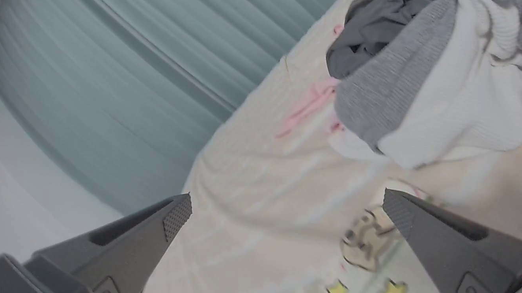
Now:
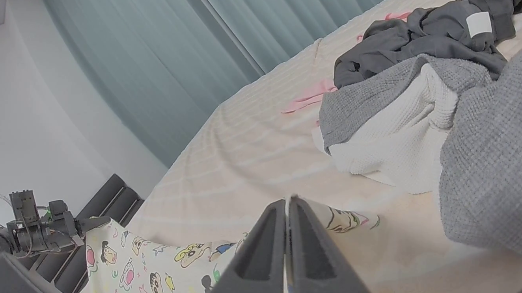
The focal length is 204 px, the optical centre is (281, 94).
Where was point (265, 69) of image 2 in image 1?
[235, 104]
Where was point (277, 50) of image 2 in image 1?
[243, 82]
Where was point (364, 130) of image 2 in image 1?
[424, 98]
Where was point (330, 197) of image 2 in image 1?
hidden
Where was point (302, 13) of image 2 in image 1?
[259, 37]
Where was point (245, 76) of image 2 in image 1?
[216, 117]
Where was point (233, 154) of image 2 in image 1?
[233, 204]
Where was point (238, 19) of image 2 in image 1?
[195, 59]
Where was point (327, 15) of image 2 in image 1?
[284, 33]
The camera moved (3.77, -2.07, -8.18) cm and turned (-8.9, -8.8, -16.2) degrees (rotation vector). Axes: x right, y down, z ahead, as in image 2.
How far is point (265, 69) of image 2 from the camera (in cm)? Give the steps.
Match in image 1: (235, 104)
Lens distortion: small
With the camera's turn undone = (235, 104) rotated by (8.9, 8.8, 16.2) degrees = (270, 64)
Shift in x = 270 - 265 = 5 px, too small to triangulate
Depth by eye ≈ 138.8 cm
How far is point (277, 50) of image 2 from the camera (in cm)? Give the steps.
Match in image 1: (243, 82)
Lens distortion: small
With the camera's turn undone = (243, 82) rotated by (8.9, 8.8, 16.2) degrees = (283, 45)
Shift in x = 283 - 277 = 6 px, too small to triangulate
Depth by eye ≈ 131.8 cm
